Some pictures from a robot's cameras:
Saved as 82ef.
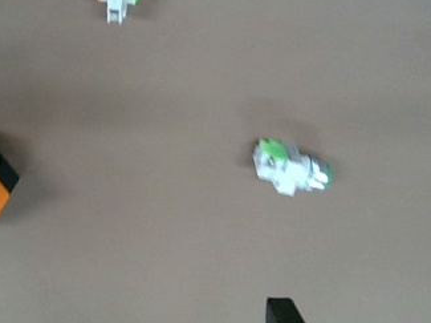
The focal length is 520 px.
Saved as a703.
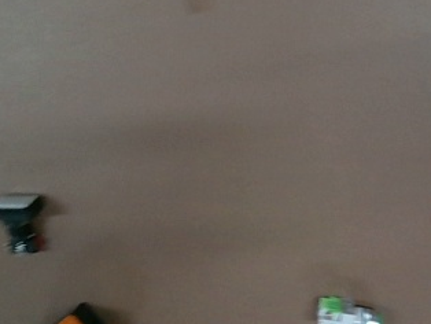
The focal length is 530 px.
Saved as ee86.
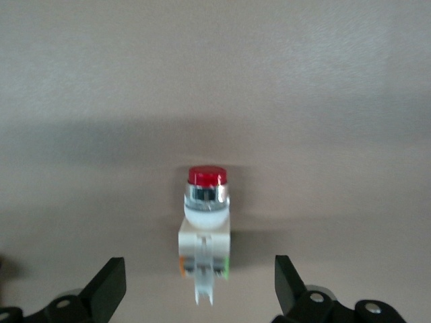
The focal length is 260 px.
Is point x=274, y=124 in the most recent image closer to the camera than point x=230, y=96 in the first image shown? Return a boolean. True
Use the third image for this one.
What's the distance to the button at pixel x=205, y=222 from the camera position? 15.4 centimeters.
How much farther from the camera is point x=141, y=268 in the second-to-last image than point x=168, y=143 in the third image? 40.5 centimeters.
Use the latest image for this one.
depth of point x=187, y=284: 20.0 centimeters.
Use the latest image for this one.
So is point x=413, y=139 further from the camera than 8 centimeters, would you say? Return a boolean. True
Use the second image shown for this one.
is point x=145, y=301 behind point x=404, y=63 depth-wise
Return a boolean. True
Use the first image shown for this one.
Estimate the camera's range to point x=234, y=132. 46.5 centimeters.
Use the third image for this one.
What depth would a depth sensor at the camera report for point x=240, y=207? 18.3 centimeters.
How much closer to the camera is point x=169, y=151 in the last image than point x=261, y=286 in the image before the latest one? 38.4 centimeters.
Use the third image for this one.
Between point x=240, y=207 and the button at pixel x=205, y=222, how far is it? 3.7 centimeters.
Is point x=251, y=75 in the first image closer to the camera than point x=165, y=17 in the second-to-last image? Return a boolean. True
